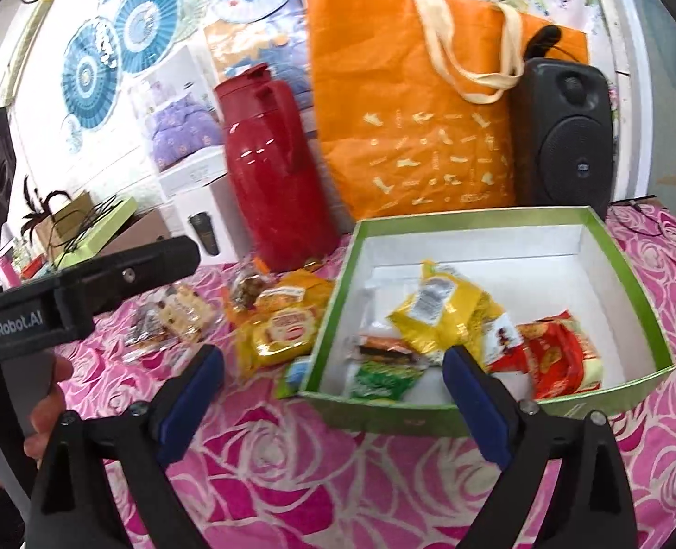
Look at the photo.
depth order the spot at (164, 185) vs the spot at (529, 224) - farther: The spot at (164, 185).
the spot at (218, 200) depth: 42.4 cm.
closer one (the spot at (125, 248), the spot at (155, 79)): The spot at (155, 79).
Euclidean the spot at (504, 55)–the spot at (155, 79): 57.8 cm.
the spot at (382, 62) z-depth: 25.8 cm.
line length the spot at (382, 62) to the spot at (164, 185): 48.6 cm.
